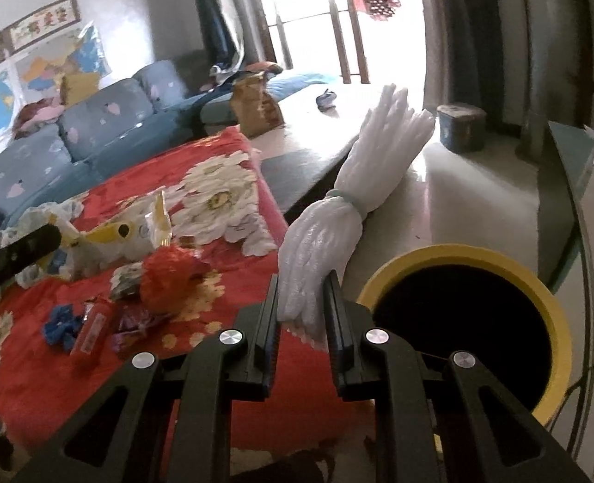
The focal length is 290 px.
From where this photo was taken, how far away is the surface at (x=136, y=39)?
A) 2.15 m
B) 1.05 m
C) 0.52 m
A) 2.15 m
Please tell me the depth of the surface at (x=323, y=8) as seen from the camera.
A) 2.78 m
B) 1.83 m
C) 4.23 m
D) 1.21 m
B) 1.83 m
How far from the surface at (x=304, y=356) is the surface at (x=493, y=275)?
A) 0.27 m
B) 0.14 m
A) 0.27 m
I need to know which of the surface at (x=493, y=275) and the surface at (x=304, y=356) is farther from the camera.
A) the surface at (x=493, y=275)
B) the surface at (x=304, y=356)
A) the surface at (x=493, y=275)
